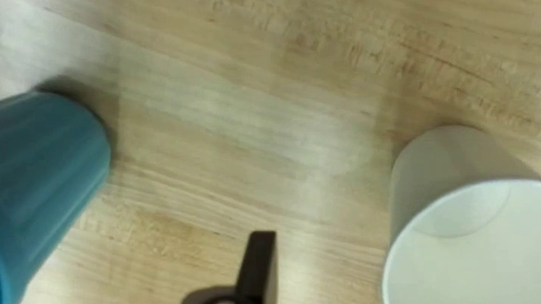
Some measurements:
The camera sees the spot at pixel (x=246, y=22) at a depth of 249mm.
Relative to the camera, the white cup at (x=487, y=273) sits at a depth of 233mm.
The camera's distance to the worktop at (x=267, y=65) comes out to 254mm.
